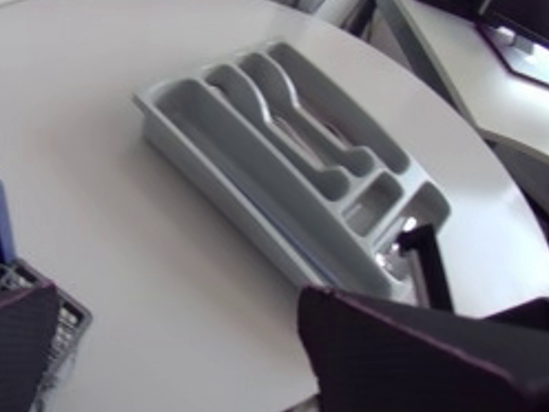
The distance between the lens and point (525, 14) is 42.6 in.
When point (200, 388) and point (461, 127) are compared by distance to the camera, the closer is point (200, 388).
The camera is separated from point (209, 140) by 23.1 in.
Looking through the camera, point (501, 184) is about 32.5 in away.
